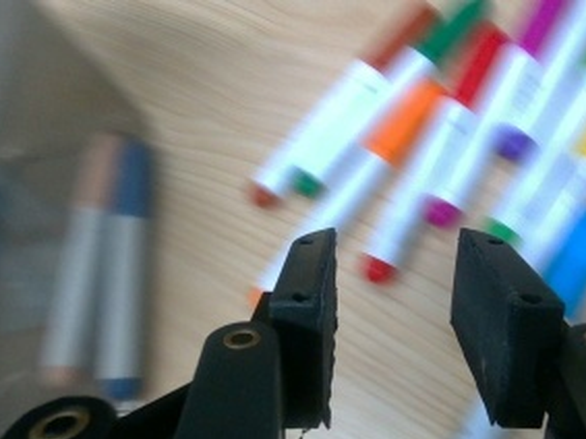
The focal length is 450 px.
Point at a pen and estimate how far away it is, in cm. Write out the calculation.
Location: (121, 309)
Edges: (117, 398), (134, 142)
Apparent size = √((134 - 117)² + (398 - 142)²) = 257 px
Physical size ≈ 13.6 cm
Depth = focal length · physical size / apparent size = 450 · 13.6 / 257 = 23.8 cm
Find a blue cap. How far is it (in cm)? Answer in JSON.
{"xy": [578, 261], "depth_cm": 17.4}
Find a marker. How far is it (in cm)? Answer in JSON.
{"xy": [353, 94], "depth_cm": 22.2}
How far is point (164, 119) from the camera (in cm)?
26.8
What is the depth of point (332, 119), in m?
0.22
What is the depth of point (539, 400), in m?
0.08
